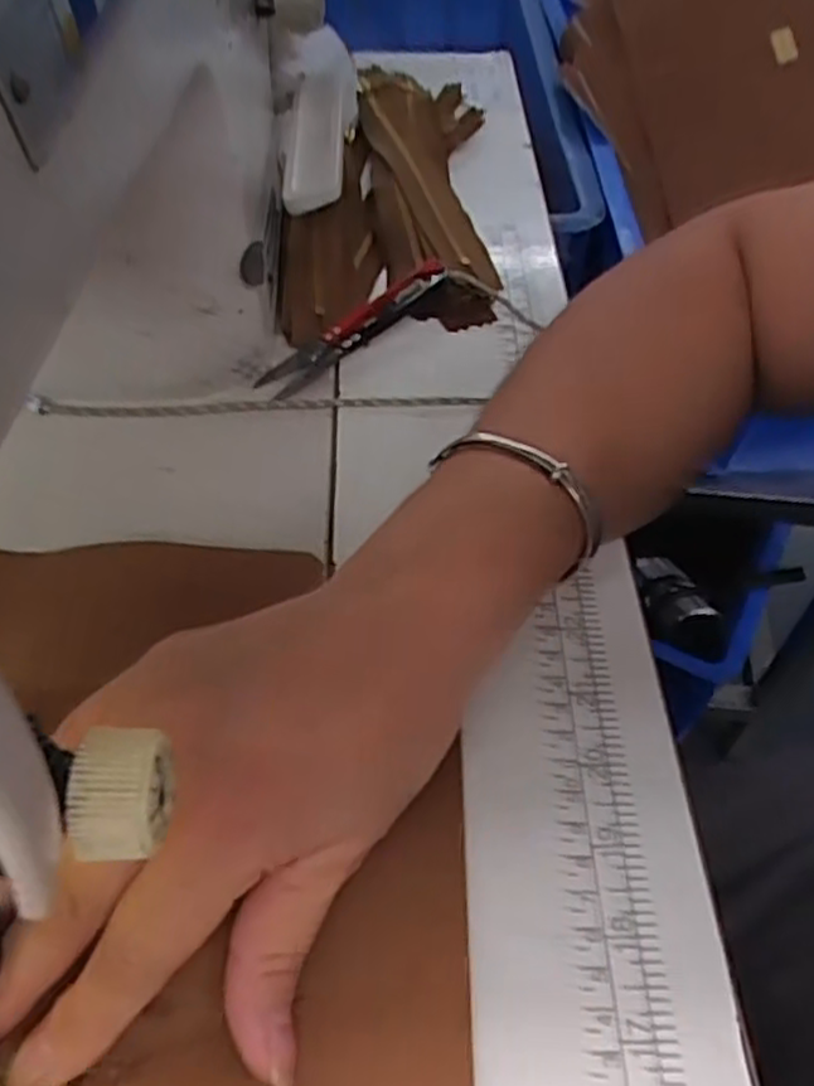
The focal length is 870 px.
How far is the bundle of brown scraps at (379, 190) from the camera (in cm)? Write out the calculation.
Edges: (460, 85), (290, 344)
True span ≈ 17.0 cm
Apparent span = √((460 − 290)² + (344 − 85)²) = 310 px
Distance = focal length × true span / apparent span = 870 × 17.0 / 310 = 47.7 cm
